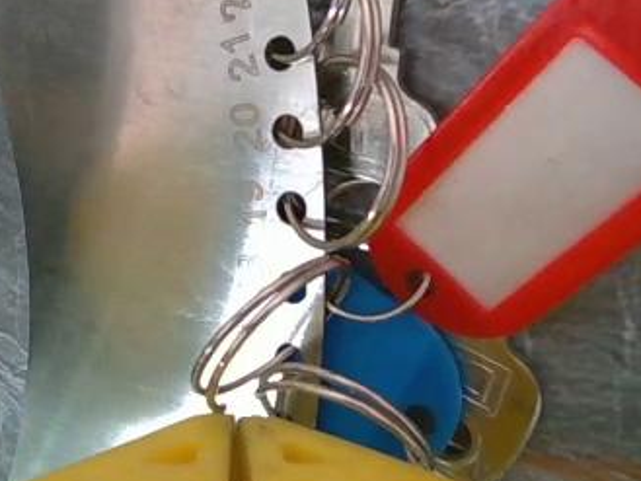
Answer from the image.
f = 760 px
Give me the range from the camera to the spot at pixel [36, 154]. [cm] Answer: Close to 11.6 cm.
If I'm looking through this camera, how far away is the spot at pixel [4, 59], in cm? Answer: That's 11.4 cm.
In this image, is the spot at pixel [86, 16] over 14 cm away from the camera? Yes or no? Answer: no
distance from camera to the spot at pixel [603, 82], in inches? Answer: 2.9 in, roughly.
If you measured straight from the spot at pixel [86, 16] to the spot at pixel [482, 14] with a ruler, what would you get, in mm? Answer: The distance is about 55 mm.
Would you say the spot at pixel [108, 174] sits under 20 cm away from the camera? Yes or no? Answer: yes
